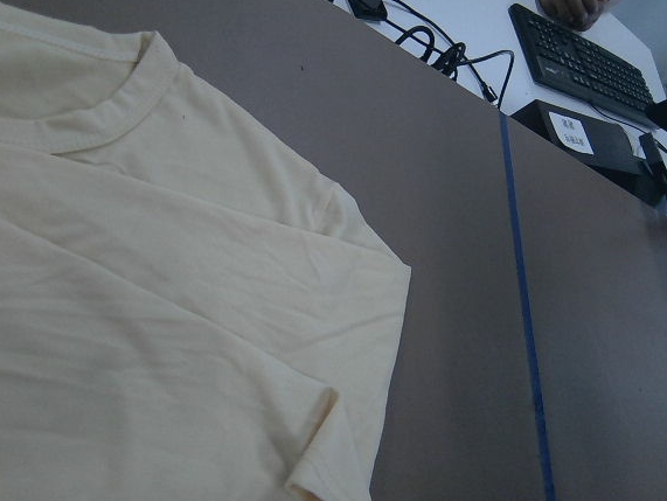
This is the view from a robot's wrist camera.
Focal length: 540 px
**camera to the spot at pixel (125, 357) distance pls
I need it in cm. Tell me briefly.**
22.5 cm, roughly.

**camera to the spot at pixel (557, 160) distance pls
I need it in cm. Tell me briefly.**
54.2 cm, roughly.

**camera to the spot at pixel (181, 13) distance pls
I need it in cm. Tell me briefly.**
31.5 cm, roughly.

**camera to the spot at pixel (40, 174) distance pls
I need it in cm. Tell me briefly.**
23.3 cm, roughly.

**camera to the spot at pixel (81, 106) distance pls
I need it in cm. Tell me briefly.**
25.6 cm, roughly.

